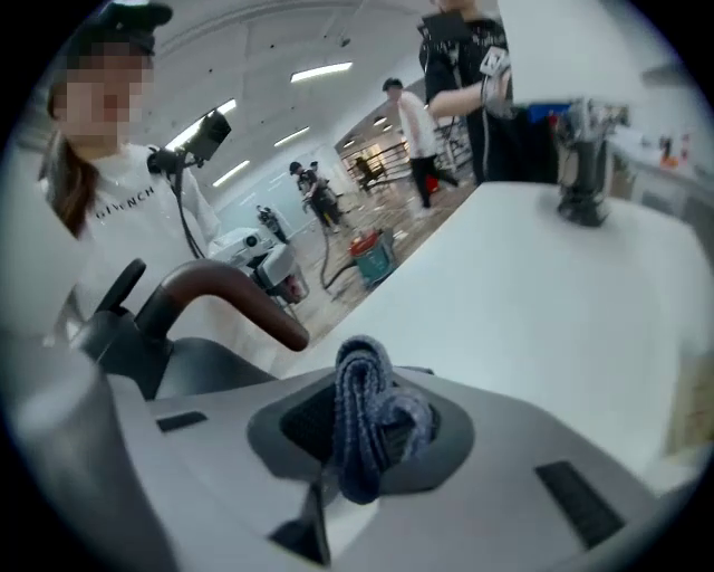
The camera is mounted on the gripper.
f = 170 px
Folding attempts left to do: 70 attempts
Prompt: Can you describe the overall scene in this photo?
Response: A fisheye view shows a large, bright indoor workspace with several people standing or moving about, long ceiling lights and a white table on the right. In the foreground, a folded blue-grey cloth sits at the grey gripper, beside a curved brown and black handle. A teal and red vacuum cleaner stands on the floor in the background.

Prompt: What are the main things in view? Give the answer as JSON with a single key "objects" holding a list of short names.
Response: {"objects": ["folded cloth", "grey gripper", "curved brown and black handle", "white table", "people", "teal and red vacuum cleaner", "ceiling lights"]}

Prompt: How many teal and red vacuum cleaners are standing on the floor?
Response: Just one

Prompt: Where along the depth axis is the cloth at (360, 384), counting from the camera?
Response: approx. 0.076 m

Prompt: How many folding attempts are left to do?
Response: There are 70 attempts left to do.

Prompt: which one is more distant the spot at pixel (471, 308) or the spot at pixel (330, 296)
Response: the spot at pixel (330, 296)

